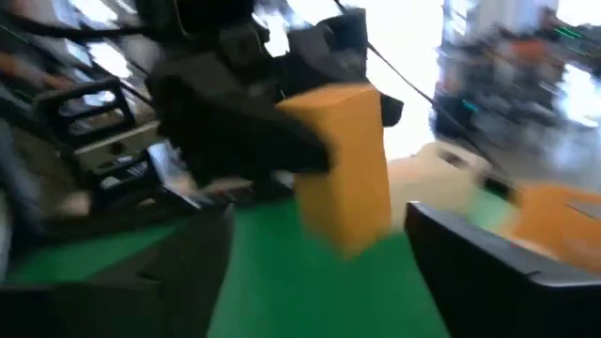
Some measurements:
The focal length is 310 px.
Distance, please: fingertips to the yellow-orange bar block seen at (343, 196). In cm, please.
0.9
